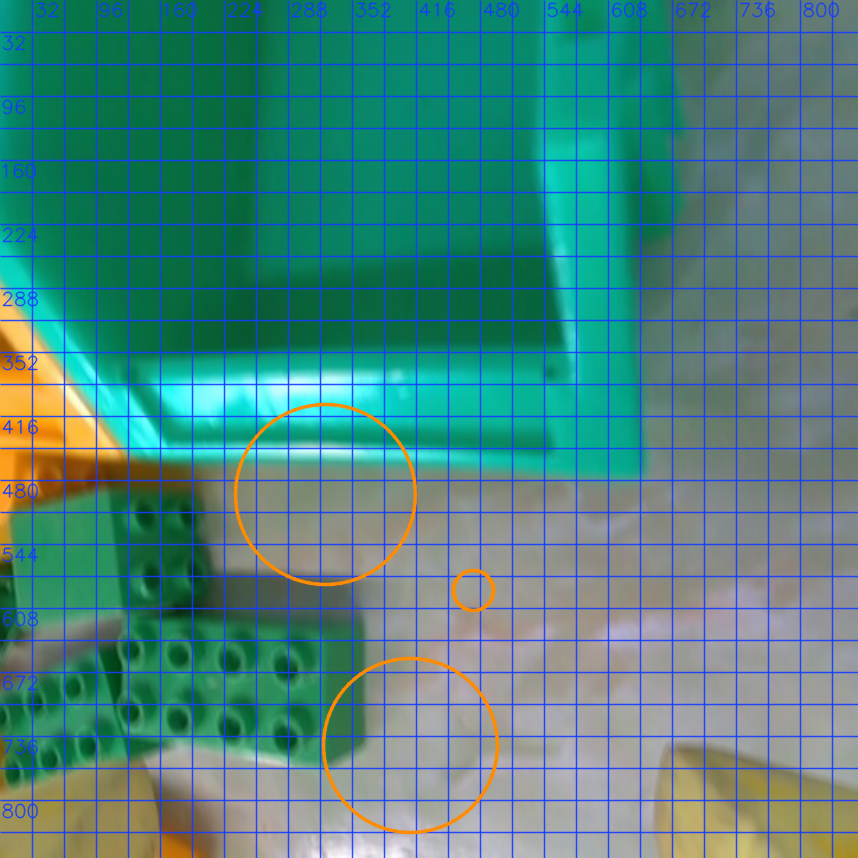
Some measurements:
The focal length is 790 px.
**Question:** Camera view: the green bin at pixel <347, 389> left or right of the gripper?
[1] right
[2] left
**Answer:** [2]

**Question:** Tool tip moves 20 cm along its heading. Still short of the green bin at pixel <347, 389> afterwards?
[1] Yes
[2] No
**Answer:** [2]

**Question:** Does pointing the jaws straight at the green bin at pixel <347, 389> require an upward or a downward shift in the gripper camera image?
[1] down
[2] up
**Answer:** [2]

